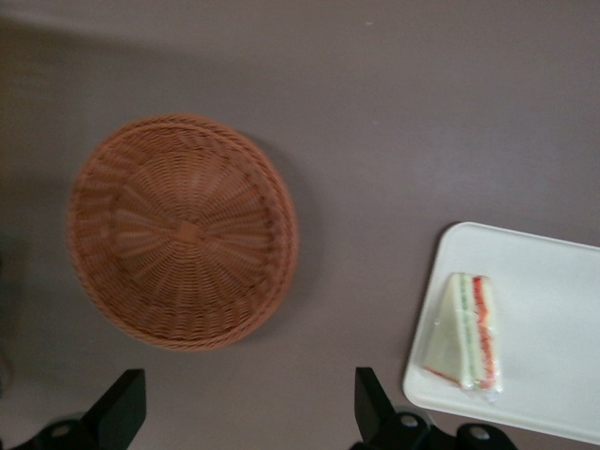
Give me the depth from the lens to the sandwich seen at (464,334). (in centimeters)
Approximately 47.2 cm.
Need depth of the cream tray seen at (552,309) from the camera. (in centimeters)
Approximately 48.0 cm.
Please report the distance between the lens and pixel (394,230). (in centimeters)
Approximately 48.1 cm.
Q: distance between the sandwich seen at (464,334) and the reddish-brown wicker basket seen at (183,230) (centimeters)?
Approximately 39.4 cm.
